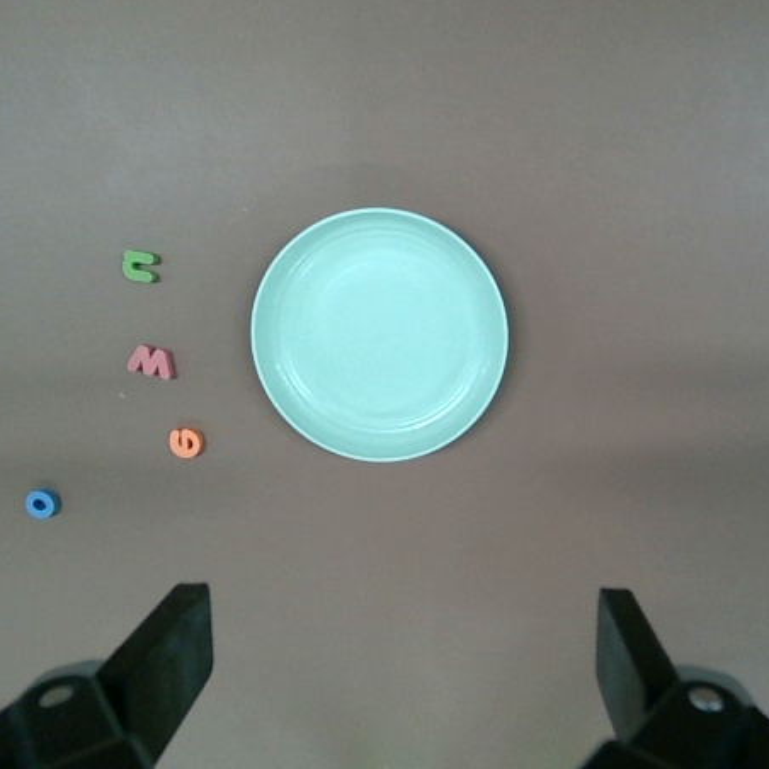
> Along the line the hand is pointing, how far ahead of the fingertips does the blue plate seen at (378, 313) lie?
About 0.368 m
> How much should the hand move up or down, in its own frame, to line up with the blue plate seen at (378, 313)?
0.057 m up
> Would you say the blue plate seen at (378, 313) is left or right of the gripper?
Left
